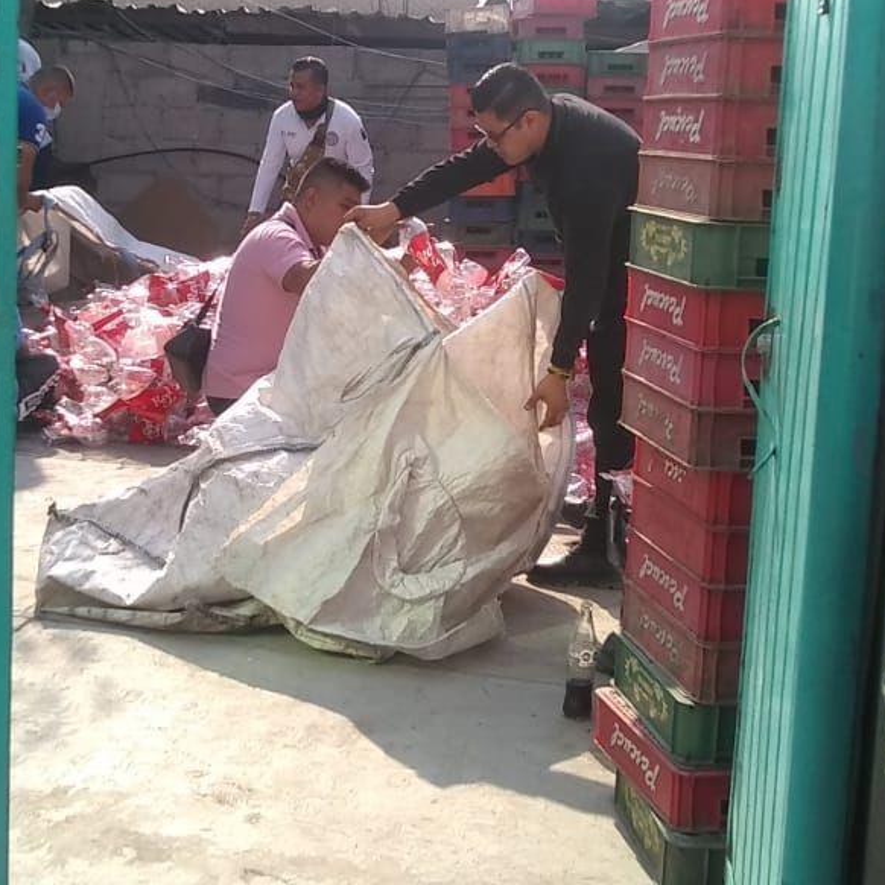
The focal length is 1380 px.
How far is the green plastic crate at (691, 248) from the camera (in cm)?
272.3
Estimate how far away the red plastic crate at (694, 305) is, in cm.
275.2
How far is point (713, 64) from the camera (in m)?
2.676
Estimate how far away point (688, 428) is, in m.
2.789
